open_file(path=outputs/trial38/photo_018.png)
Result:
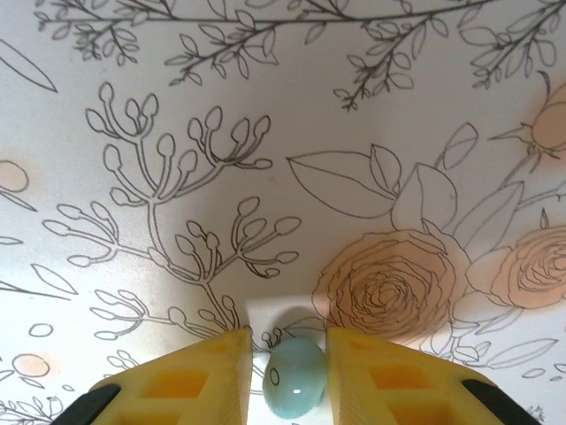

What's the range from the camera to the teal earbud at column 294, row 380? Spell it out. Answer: nine centimetres
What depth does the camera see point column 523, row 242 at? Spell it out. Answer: eight centimetres
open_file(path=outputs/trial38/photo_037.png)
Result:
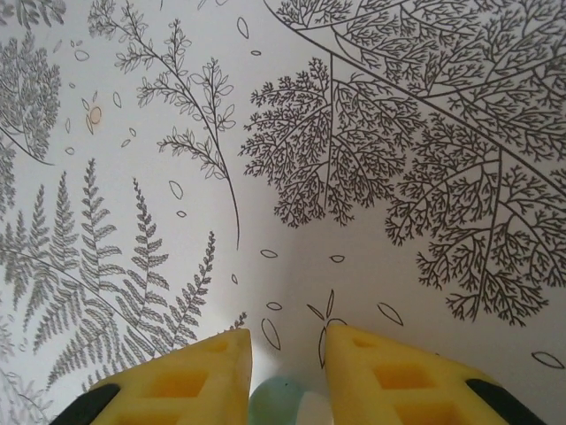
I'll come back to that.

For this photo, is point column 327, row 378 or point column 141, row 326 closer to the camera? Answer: point column 327, row 378
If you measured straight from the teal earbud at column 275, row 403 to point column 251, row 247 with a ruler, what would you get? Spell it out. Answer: five centimetres
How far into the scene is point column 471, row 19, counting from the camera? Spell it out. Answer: eight centimetres
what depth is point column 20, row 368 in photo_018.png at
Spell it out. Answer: nine centimetres
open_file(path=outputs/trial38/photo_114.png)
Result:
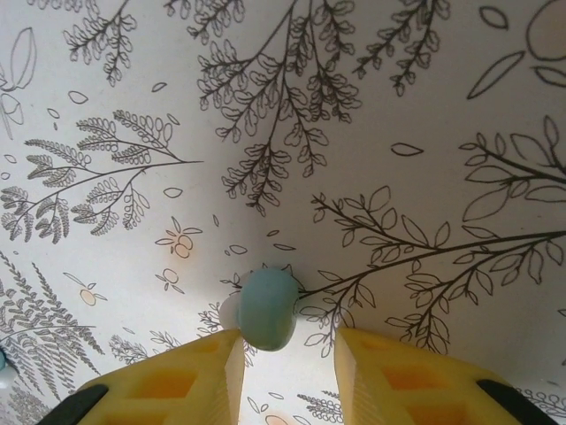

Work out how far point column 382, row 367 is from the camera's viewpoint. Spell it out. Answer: seven centimetres
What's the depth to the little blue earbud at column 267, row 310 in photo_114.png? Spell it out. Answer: eight centimetres
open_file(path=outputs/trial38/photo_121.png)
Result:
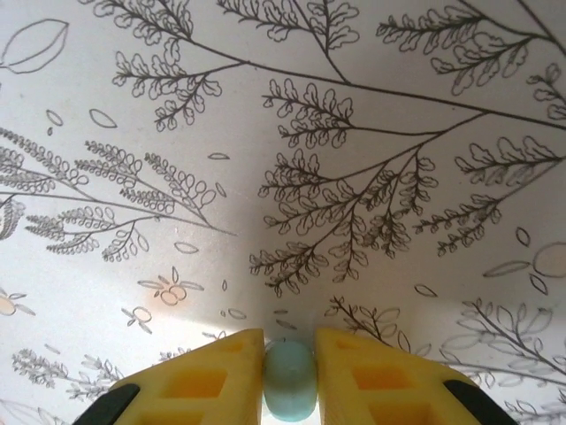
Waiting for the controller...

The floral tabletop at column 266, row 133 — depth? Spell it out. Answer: seven centimetres
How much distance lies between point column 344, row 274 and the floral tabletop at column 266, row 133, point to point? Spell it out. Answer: four centimetres
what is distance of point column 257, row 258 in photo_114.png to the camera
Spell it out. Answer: nine centimetres
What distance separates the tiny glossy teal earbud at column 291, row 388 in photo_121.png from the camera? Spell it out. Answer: eight centimetres
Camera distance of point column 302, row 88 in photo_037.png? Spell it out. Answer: ten centimetres
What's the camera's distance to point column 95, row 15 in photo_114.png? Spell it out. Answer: eight centimetres
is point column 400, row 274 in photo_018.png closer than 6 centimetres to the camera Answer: no
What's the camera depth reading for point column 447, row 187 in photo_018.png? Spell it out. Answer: eight centimetres
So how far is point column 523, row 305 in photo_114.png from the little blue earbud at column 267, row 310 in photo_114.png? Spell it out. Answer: five centimetres
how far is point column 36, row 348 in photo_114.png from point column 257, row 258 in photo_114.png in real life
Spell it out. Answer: seventeen centimetres
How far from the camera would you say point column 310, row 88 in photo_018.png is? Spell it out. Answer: seven centimetres
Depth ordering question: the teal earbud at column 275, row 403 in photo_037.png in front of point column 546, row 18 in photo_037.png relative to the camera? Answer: no
